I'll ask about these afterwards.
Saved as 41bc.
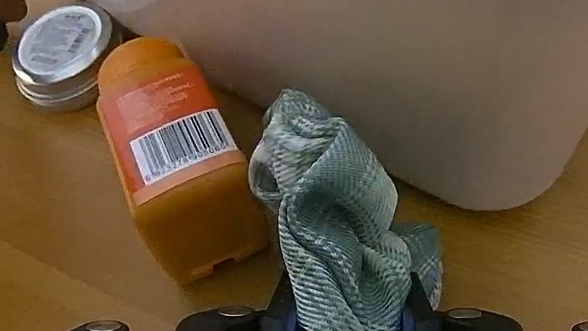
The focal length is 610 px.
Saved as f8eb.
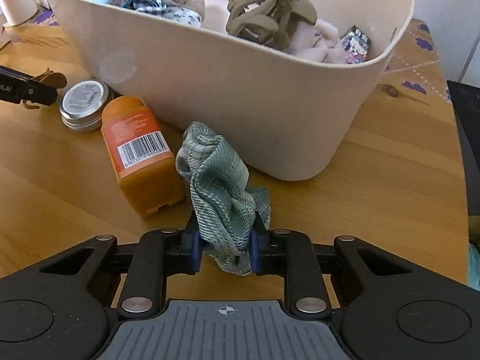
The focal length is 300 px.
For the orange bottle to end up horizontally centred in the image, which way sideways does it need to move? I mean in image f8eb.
right
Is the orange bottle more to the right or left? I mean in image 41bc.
left
